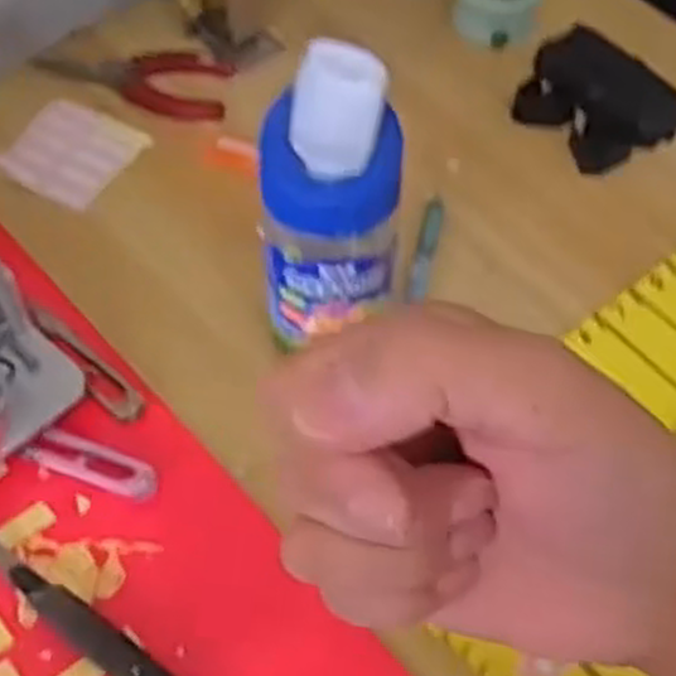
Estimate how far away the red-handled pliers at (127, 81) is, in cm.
66.4
